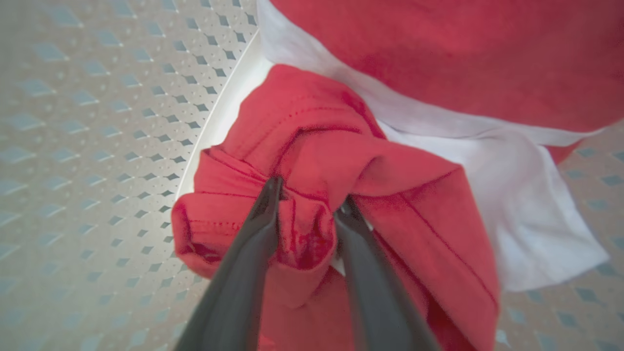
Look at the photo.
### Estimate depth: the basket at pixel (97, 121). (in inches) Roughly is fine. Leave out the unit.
4

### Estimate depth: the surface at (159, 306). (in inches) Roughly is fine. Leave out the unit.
5

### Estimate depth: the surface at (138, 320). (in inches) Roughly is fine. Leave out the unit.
5

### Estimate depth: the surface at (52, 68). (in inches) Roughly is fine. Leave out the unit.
3

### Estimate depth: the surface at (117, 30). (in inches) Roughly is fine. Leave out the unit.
4

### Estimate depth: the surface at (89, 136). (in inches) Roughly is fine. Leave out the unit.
4

